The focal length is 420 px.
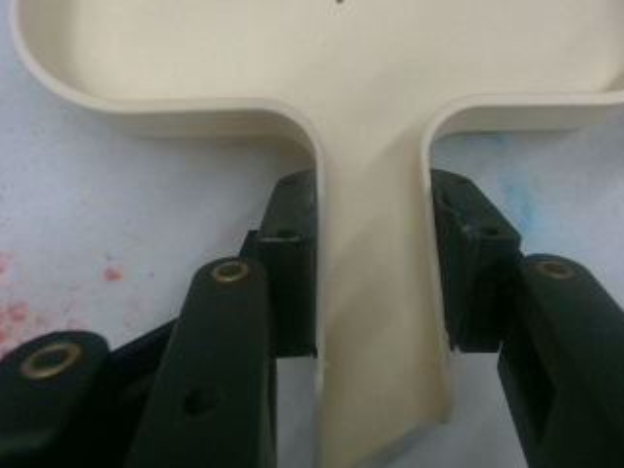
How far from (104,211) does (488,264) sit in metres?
0.104

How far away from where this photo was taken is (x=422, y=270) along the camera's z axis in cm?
9.2

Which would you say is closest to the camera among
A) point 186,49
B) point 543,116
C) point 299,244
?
point 299,244

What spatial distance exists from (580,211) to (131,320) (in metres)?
0.128

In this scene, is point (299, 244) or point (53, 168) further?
point (53, 168)

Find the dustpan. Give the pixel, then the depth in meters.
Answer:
[365,88], 0.108 meters

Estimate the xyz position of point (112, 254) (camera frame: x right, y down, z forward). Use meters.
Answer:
(-0.055, 0.006, 0.121)

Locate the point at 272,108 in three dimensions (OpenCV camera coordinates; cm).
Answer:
(-0.8, -2.6, 8.7)

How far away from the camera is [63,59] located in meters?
0.106

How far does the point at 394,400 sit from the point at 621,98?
0.080m

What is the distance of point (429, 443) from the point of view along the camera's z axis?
10.6cm

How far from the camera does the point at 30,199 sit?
0.126 meters

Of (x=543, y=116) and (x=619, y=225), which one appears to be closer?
(x=543, y=116)

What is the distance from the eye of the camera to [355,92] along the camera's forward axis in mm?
108

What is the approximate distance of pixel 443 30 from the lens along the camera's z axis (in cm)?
11.2

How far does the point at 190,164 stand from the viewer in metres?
0.124

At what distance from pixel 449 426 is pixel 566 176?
0.077 m

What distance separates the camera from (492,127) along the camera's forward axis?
0.099 metres
